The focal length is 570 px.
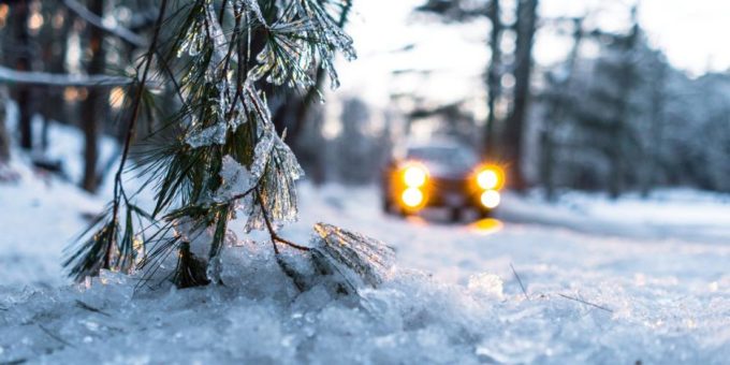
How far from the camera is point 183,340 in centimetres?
121

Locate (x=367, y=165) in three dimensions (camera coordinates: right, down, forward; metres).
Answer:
(0.36, -2.26, 77.81)

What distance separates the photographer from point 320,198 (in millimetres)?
16281

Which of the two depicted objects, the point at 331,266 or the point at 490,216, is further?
the point at 490,216

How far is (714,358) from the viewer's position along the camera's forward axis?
3.84 ft

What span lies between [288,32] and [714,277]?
91.5 inches

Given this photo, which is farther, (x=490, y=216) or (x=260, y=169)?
(x=490, y=216)

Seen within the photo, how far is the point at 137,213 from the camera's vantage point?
1.93 meters

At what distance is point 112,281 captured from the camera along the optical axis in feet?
5.39

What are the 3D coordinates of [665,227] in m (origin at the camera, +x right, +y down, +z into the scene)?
(5.75, 0.85, 11.01)

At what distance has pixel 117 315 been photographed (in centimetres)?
141

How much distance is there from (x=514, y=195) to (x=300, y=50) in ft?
47.7

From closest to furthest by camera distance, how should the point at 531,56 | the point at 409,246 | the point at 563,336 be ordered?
the point at 563,336, the point at 409,246, the point at 531,56

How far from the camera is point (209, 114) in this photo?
173 centimetres

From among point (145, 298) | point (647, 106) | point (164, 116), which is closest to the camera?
point (145, 298)

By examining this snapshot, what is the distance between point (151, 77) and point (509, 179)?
15367 millimetres

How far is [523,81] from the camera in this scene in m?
16.5

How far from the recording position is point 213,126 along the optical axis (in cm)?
164

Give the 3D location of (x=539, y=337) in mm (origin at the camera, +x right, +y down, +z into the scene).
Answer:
(363, 323, 1195)

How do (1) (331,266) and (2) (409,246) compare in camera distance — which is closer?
(1) (331,266)

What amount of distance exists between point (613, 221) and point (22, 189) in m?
10.6

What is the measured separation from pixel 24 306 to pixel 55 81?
12.8 ft

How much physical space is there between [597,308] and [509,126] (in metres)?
15.7
